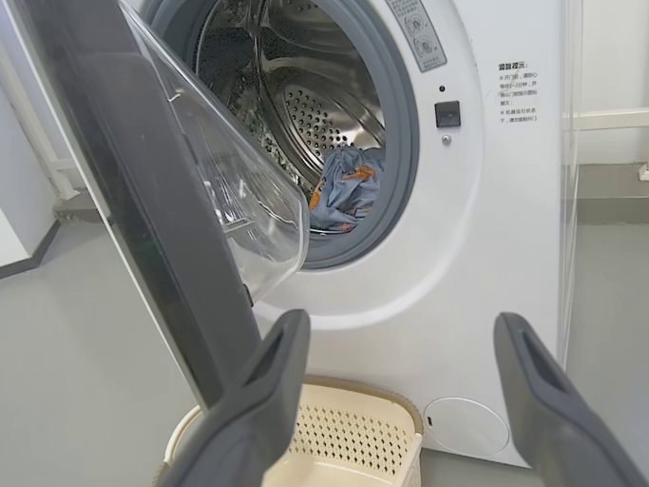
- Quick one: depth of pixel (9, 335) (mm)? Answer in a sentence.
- Looking through the camera, pixel (9, 335) is about 1256 millimetres away.
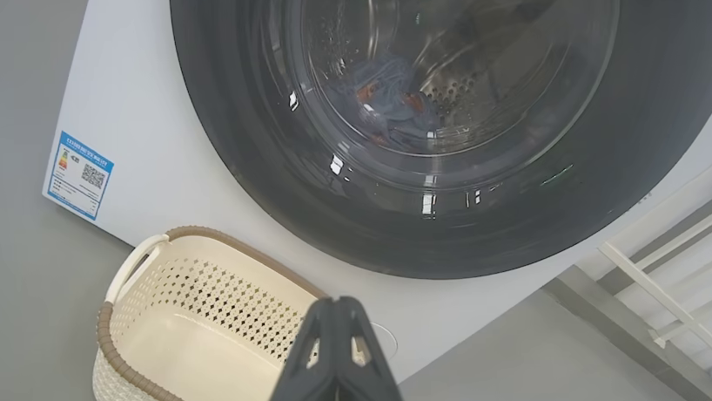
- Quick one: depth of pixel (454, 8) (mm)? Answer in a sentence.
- Looking through the camera, pixel (454, 8) is about 441 millimetres away.
